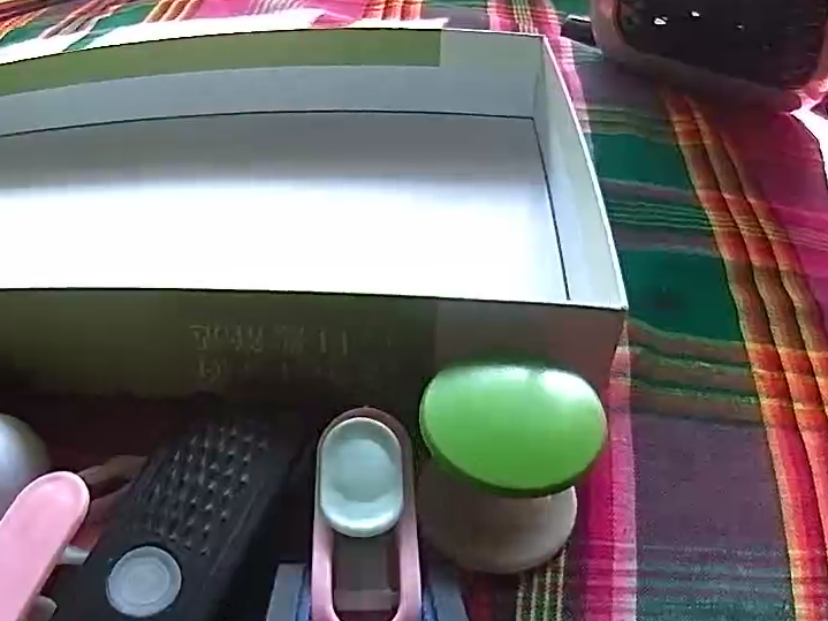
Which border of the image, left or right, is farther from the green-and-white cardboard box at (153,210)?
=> Right.
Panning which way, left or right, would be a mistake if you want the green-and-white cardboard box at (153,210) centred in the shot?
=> Right.
